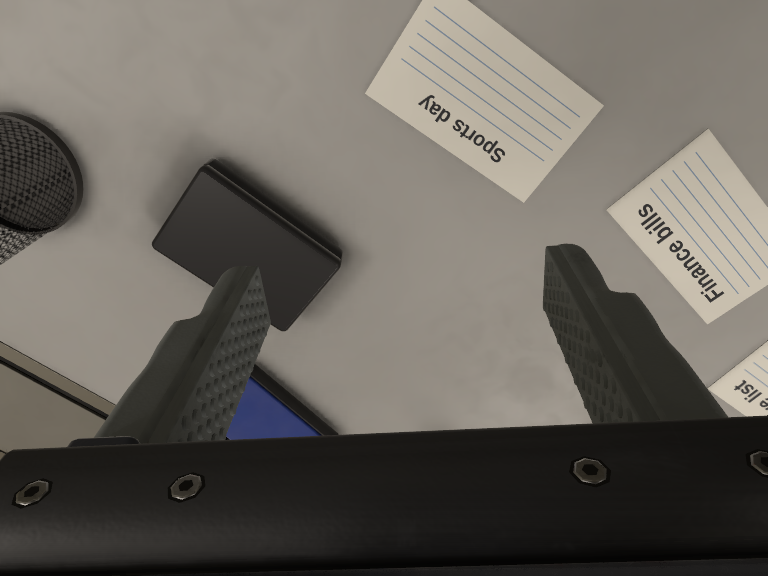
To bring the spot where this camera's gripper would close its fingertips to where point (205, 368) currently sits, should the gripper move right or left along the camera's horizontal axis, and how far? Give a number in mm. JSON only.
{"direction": "left", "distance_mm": 43}

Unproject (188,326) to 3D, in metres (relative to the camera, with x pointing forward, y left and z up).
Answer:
(0.133, 0.046, -0.009)

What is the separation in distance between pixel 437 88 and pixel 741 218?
22.4cm

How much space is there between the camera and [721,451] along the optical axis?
69 millimetres

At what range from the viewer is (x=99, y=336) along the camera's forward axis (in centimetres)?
44.3

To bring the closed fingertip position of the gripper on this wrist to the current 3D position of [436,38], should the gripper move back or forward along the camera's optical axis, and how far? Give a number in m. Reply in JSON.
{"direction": "forward", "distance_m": 0.168}

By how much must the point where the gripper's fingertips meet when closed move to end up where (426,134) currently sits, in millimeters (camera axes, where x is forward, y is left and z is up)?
(195, -22, 97)

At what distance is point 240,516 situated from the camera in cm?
6.7

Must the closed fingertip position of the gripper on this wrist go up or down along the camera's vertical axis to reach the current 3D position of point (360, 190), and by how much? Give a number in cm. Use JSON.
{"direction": "up", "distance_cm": 6.5}

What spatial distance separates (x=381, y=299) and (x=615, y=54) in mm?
220

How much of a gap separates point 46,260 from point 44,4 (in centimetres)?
17.5

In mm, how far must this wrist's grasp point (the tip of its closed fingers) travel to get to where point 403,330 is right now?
269

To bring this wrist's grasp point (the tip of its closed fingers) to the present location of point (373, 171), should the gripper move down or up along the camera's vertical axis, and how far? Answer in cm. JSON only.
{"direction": "up", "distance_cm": 7.7}

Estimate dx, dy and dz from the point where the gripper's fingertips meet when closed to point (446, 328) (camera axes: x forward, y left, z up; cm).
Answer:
(26.4, -4.2, -3.2)

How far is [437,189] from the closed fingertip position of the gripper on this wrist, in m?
0.23

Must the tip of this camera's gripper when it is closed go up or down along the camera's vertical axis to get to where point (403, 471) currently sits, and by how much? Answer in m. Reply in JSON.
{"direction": "down", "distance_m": 0.024}

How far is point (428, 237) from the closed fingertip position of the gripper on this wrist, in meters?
0.23

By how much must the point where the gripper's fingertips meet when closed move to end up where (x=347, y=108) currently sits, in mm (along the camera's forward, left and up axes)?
(190, 28, 113)

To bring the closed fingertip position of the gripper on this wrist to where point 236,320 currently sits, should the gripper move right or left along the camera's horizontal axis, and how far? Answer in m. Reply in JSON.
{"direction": "left", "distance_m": 0.042}

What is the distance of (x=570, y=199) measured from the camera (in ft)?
1.24
